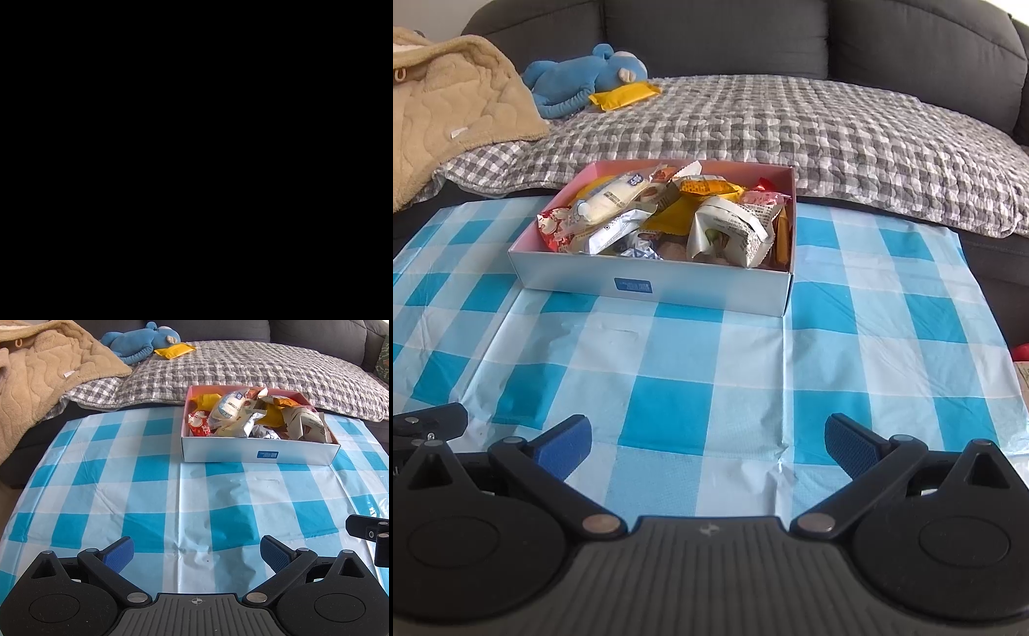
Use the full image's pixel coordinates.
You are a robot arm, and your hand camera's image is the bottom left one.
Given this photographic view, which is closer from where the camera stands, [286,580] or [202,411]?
[286,580]

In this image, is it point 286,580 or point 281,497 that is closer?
point 286,580

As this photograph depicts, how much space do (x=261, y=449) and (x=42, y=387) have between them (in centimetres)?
62.6

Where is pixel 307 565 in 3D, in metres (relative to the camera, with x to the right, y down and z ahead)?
(0.051, 0.039, 0.075)

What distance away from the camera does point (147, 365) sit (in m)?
0.536

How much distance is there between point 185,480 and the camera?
0.290 metres

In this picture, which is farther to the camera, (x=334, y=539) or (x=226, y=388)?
(x=226, y=388)

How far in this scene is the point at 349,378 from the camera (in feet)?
1.457

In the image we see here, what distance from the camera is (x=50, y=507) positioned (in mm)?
264

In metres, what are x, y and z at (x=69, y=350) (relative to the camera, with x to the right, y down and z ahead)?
(-0.466, -0.485, 0.546)

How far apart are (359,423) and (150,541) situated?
1.832 ft

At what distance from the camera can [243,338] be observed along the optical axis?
0.729 meters

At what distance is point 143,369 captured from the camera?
51.9 centimetres

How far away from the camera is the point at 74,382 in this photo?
43.0 cm

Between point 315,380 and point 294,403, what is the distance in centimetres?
22.5

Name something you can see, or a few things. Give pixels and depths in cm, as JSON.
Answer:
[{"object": "box", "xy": [257, 454], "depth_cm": 28.7}, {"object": "bench", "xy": [143, 491], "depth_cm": 28.1}]

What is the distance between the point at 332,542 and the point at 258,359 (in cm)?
49.1

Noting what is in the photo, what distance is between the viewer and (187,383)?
0.436 m
